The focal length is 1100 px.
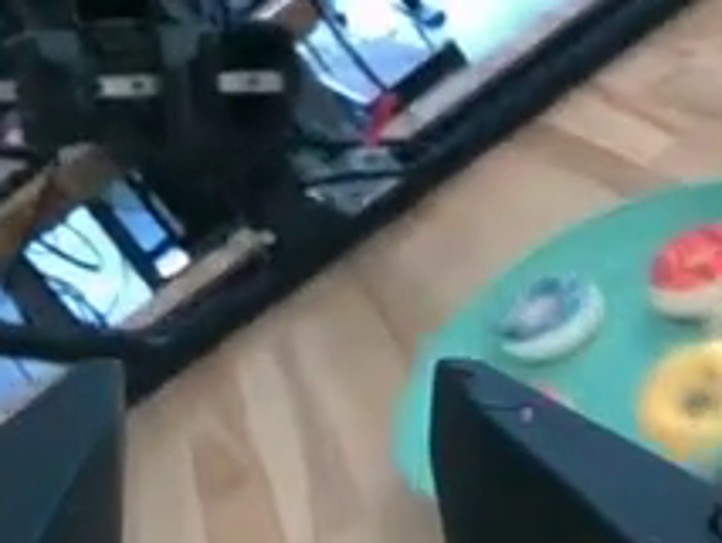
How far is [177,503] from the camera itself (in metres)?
0.623

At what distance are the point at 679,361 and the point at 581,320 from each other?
0.084m

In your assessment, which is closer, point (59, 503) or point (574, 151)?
point (59, 503)

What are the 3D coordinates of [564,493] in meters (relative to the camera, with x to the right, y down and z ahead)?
(0.015, 0.016, 0.085)

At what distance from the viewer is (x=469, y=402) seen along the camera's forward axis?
10.5 centimetres

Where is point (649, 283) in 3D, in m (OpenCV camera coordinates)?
(0.120, 0.004, 0.495)

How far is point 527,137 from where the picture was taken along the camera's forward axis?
0.748 m

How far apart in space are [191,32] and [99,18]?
50 mm

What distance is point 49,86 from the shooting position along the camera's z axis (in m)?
0.544

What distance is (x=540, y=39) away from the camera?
84.9cm

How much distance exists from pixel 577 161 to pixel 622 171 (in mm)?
40

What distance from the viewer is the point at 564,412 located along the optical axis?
0.097 m

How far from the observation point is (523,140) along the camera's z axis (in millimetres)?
752

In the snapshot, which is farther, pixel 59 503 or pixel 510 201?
pixel 510 201

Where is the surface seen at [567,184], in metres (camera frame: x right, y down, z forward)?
(0.117, -0.051, 0.667)

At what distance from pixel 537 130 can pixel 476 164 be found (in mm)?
45

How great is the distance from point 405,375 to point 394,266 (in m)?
0.127

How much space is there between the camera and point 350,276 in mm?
735

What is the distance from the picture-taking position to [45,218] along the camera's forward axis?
1725 mm

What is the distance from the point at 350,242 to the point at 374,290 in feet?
0.251
